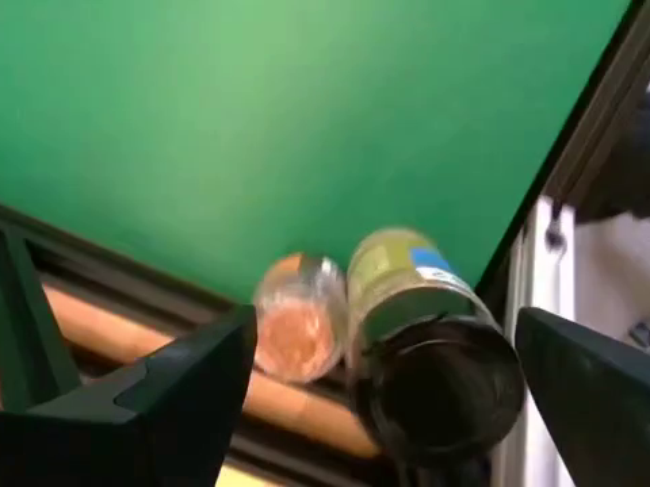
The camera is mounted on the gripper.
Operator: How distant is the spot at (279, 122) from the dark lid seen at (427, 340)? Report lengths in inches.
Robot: around 4.9in
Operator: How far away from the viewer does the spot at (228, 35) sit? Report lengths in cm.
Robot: around 18.9cm
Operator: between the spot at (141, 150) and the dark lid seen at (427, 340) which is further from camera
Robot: the spot at (141, 150)
